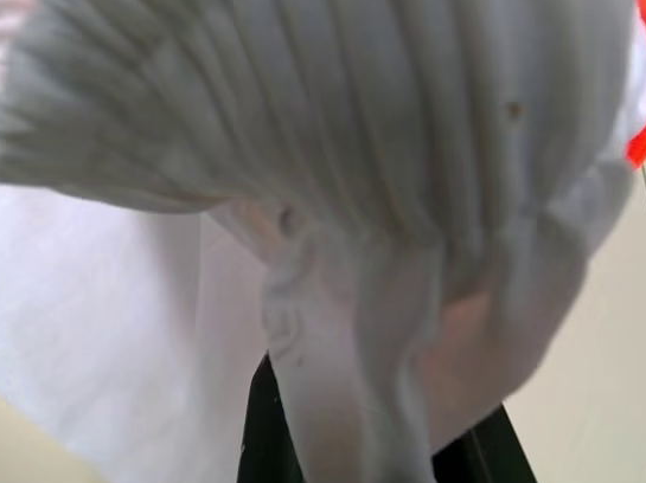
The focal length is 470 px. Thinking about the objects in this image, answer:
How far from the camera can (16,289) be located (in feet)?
0.41

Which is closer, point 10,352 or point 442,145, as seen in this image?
point 442,145

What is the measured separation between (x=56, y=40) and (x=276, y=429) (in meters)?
0.07

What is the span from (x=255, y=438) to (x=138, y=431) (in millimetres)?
95

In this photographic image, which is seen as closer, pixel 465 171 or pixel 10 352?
pixel 465 171

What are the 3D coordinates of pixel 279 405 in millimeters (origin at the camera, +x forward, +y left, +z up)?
(63, 6, -22)

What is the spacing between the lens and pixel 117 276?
13.9 centimetres

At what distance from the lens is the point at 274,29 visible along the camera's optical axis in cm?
6.1

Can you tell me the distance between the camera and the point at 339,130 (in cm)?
6.5

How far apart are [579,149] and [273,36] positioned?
0.05m

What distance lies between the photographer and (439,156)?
0.211ft

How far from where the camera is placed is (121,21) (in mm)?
69

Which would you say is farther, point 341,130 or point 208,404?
point 208,404

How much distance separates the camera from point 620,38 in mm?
64

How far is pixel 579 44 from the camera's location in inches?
2.43

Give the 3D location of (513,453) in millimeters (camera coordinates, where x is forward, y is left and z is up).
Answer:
(62, -25, -28)

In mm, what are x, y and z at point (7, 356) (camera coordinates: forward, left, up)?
(123, 86, -32)

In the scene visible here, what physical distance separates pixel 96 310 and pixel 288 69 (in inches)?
4.14

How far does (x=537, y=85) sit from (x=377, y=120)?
0.02 metres

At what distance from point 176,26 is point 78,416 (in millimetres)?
115

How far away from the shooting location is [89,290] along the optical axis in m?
0.14
